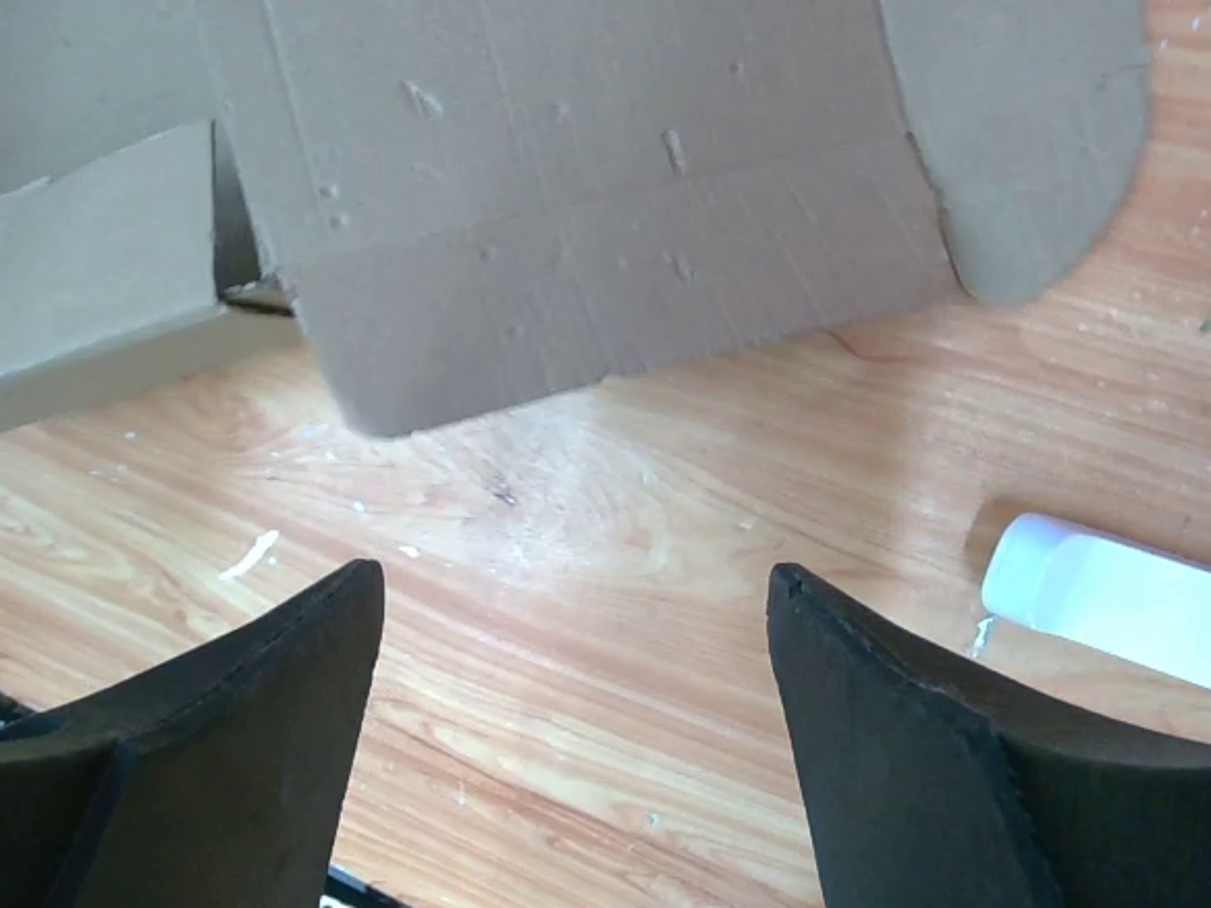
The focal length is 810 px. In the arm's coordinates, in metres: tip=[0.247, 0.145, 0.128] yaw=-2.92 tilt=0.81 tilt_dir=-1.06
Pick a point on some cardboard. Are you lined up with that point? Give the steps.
Cardboard: pixel (15, 323)
Going straight down, the gripper lands at: (666, 500)
Offset right in the picture ~ -0.168 m
Offset up in the picture ~ 0.053 m
Picture right, in the arm's axes = (cos(yaw), sin(yaw)) = (cos(-2.92), sin(-2.92)) = (-0.976, -0.220)
Picture up, in the arm's axes = (-sin(yaw), cos(yaw)) = (0.220, -0.976)
Move = offset right * picture right + offset up * picture up = -0.168 * (-0.976, -0.220) + 0.053 * (0.220, -0.976) = (0.176, -0.015) m
Target = tip + move = (0.247, 0.145) + (0.176, -0.015) = (0.423, 0.130) m
Length of the move = sqrt(0.176**2 + (-0.015)**2) = 0.177 m
Lined up (within 0.02 m)? 0.177 >= 0.02, so no
